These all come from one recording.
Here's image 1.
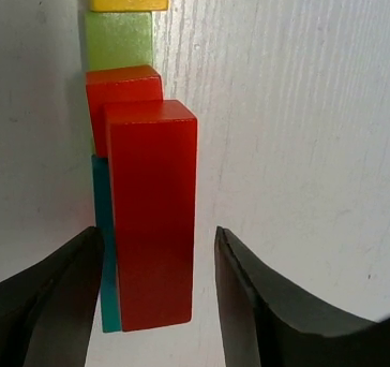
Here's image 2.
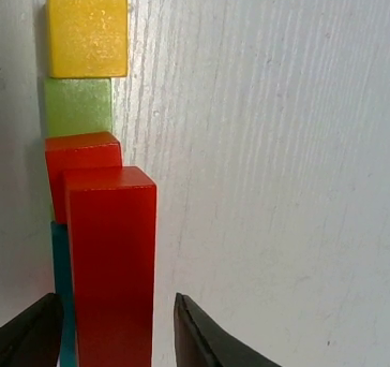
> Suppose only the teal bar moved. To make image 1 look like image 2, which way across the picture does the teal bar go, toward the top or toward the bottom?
Toward the bottom
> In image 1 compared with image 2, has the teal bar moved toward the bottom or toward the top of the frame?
Toward the top
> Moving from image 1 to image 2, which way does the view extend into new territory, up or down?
Up
